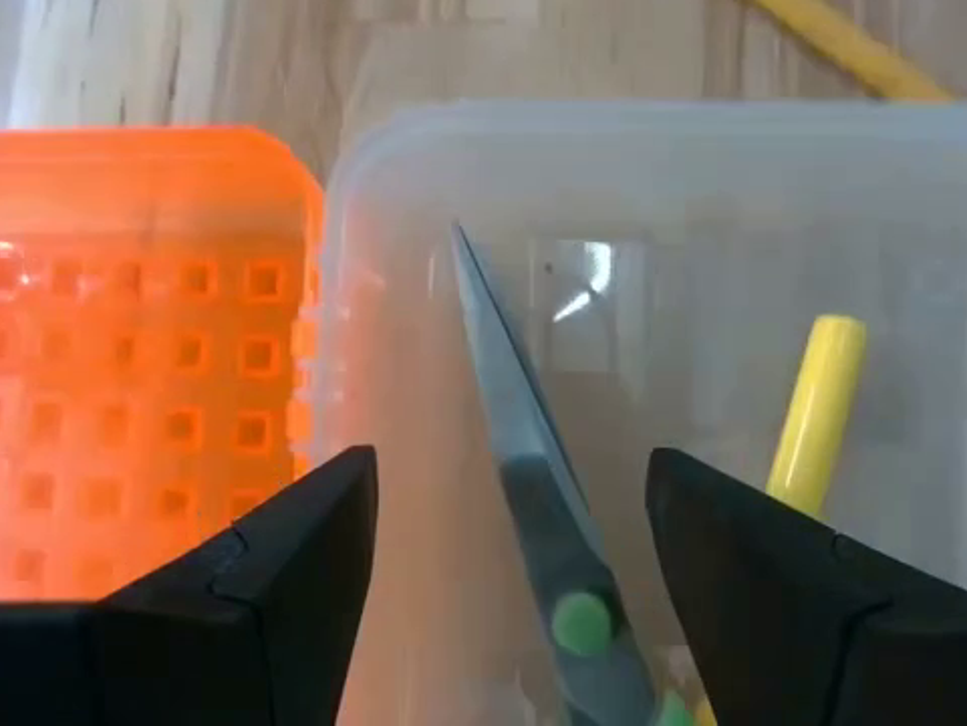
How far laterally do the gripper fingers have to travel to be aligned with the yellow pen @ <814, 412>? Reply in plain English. Best guess: 56 millimetres to the right.
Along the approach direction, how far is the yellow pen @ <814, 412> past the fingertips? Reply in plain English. I'd say 17 millimetres.
